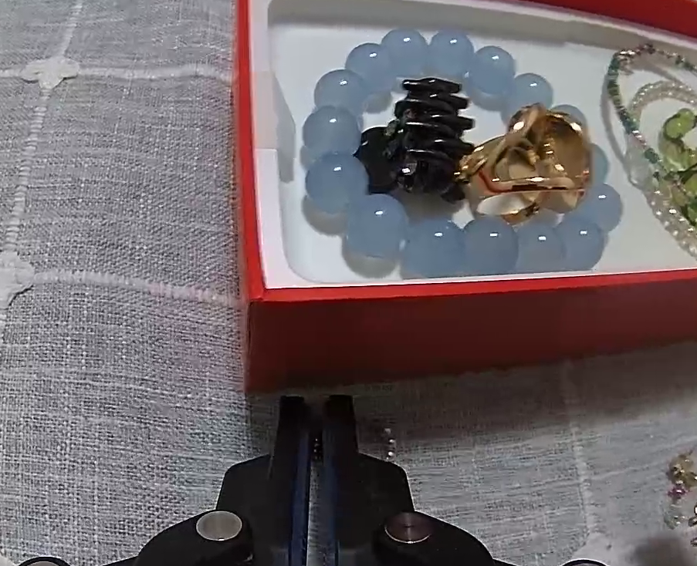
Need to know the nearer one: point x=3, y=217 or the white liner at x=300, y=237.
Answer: white liner at x=300, y=237
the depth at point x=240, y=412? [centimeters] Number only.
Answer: 12.1
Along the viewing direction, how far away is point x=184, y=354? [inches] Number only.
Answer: 4.8
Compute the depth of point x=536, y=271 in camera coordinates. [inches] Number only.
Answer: 4.2
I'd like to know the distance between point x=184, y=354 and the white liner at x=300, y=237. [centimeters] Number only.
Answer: 4.4
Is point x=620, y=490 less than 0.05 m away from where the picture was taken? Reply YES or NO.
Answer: NO
